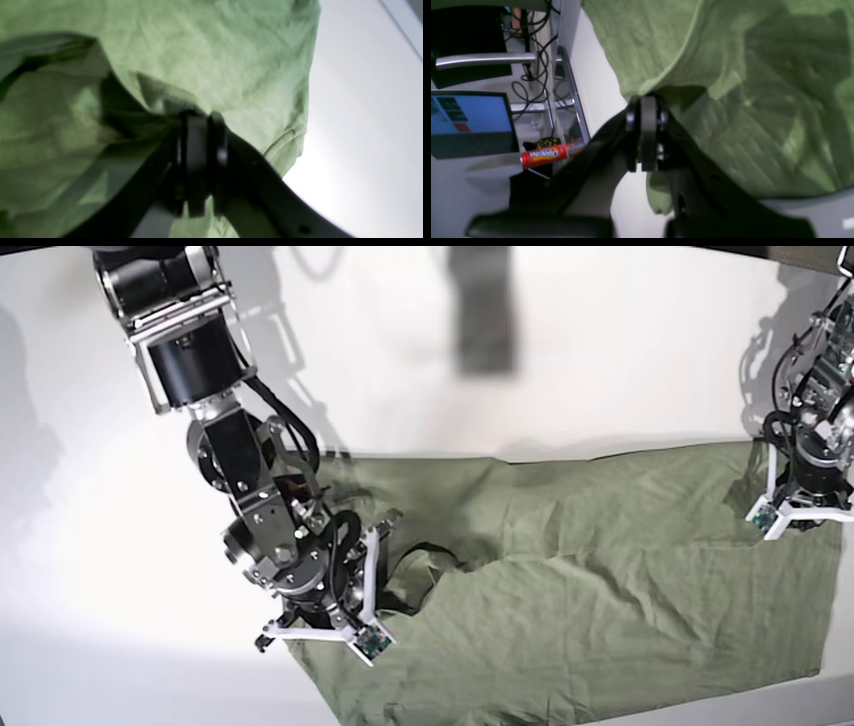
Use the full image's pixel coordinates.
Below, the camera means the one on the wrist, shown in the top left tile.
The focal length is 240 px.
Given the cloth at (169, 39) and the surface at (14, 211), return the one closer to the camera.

surface at (14, 211)

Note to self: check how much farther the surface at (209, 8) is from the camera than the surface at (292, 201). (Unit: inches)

5.3

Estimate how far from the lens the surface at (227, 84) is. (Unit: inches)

7.6

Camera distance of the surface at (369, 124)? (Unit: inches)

11.2

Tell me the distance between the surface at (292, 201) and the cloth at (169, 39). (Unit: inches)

5.8

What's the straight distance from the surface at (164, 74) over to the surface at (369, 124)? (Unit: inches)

9.7

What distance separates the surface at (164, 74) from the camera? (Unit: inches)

6.7

